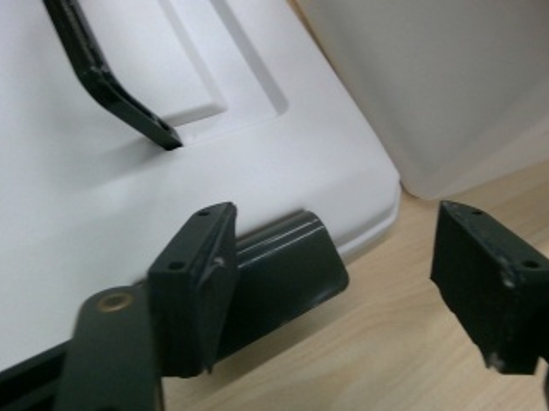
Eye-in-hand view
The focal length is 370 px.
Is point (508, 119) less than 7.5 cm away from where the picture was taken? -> No.
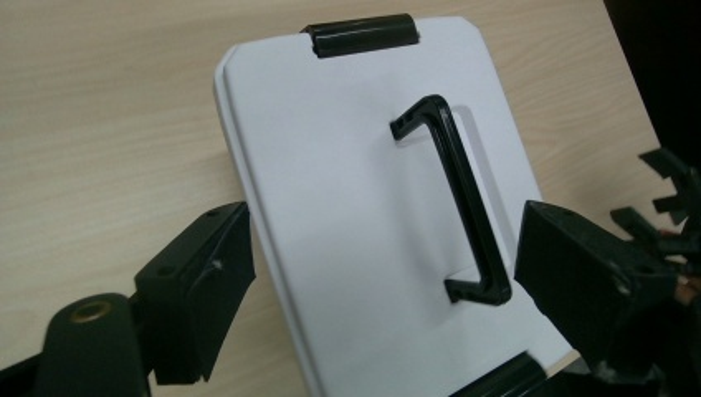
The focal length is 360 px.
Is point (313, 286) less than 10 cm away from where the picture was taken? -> No.
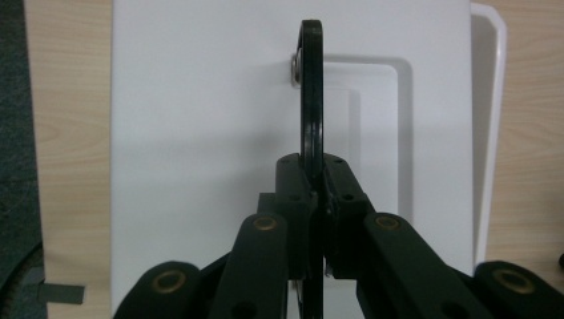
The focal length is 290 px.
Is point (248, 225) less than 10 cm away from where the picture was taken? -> Yes.
